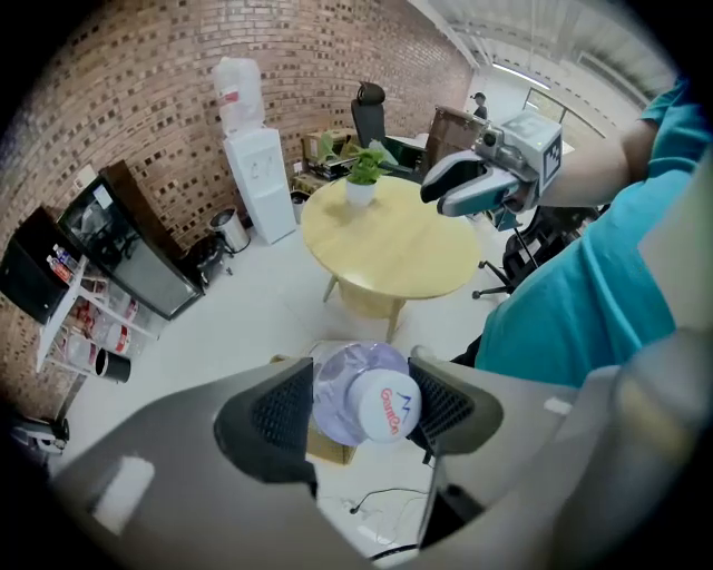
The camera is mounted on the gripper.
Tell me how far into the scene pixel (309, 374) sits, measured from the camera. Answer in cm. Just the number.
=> 8.3
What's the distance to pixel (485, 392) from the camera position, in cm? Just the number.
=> 4.5
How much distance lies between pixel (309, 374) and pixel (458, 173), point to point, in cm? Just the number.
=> 25.9
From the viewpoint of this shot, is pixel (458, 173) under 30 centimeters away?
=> yes
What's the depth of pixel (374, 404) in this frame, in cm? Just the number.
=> 6.2
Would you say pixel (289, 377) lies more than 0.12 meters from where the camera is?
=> no
